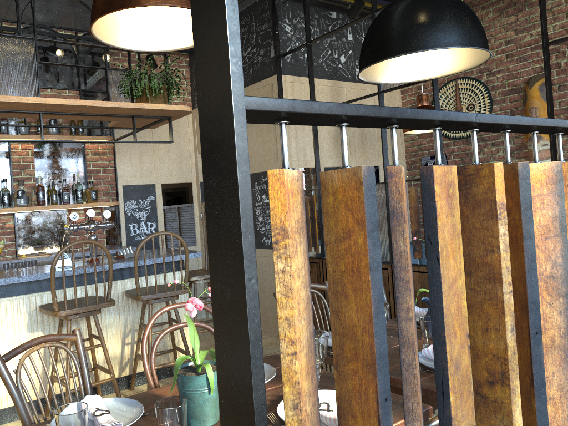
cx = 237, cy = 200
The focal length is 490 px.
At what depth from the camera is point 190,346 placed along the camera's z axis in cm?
406

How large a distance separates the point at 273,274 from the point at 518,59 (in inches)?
118

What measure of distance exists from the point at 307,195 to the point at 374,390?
14.1 feet

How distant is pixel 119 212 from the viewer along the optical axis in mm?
5360

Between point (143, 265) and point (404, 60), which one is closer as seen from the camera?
point (404, 60)

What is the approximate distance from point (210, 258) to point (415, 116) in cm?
24

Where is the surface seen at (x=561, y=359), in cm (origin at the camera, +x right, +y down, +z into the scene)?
(42, 21, 64)

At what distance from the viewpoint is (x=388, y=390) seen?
0.43 m

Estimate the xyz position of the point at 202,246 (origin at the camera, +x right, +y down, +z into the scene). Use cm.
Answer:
(-43, 55, 591)

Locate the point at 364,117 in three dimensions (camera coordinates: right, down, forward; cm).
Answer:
(11, -7, 44)

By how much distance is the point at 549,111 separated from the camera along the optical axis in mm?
2641

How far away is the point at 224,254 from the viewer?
372 millimetres

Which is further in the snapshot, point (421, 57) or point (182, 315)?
point (182, 315)

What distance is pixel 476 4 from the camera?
4751 millimetres

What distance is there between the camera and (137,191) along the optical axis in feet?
18.1

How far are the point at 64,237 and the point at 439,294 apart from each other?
4.98 meters

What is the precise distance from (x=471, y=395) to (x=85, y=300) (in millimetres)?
2935

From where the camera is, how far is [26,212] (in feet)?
15.9

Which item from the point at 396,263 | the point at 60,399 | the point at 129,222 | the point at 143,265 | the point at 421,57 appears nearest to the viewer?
the point at 396,263

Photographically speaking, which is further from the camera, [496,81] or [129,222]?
[129,222]

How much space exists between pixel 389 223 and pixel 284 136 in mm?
3347

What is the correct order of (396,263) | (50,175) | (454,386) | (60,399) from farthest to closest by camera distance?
1. (50,175)
2. (60,399)
3. (454,386)
4. (396,263)

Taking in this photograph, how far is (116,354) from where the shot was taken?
3670mm
